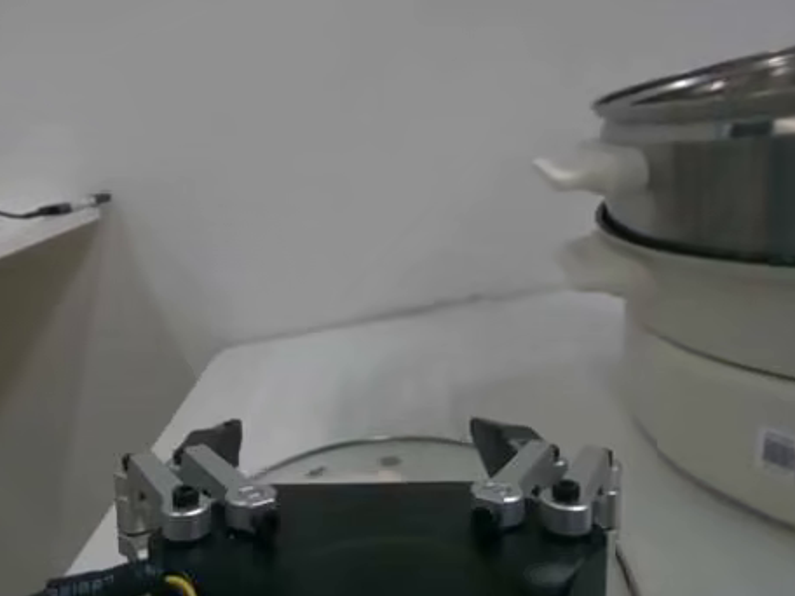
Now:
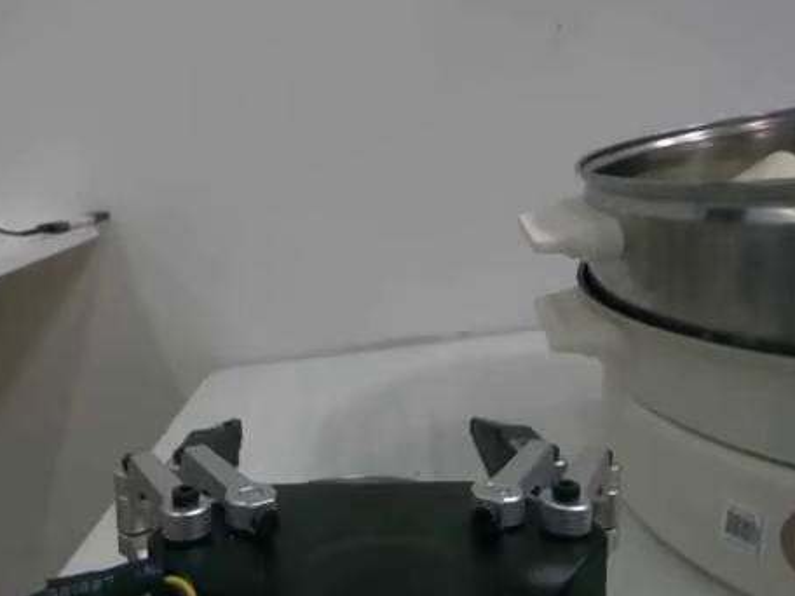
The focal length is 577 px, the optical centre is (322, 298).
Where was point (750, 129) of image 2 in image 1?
[768, 66]
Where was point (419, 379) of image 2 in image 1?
[431, 345]
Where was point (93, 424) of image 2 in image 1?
[102, 410]
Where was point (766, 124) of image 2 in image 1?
[783, 60]
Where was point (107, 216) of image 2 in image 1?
[108, 198]
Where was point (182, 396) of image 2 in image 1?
[190, 373]
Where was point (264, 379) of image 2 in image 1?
[273, 354]
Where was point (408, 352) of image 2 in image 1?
[418, 321]
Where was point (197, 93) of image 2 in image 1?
[194, 67]
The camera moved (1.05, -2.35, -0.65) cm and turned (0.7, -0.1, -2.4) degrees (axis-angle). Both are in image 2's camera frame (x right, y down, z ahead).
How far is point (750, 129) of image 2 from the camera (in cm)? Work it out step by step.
Match in image 1: (768, 66)
Lens distortion: small
Corrected for the turn = (768, 66) rotated by (-0.7, 0.1, 2.4) degrees = (777, 93)
Shift in y = 93 − 129 = -36 px
Pixels from centre = 93 − 298 = -205 px
Depth = (focal length × move down − pixels from centre × move ahead) / shift = (577 × (-2.35) − (-205) × (-0.65)) / (-36) = (-1355.95 − 133.25) / (-36) = -1489.2 / (-36) = 41.4 cm
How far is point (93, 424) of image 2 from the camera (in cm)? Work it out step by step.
Match in image 1: (102, 410)
Lens distortion: small
Corrected for the turn = (102, 410) rotated by (-0.7, 0.1, 2.4) degrees = (98, 408)
Shift in y = 408 − 424 = -16 px
Pixels from centre = 408 − 298 = 110 px
Depth = (focal length × move down − pixels from centre × move ahead) / shift = (577 × (-2.35) − 110 × (-0.65)) / (-16) = (-1355.95 − (-71.5)) / (-16) = -1284.45 / (-16) = 80.3 cm
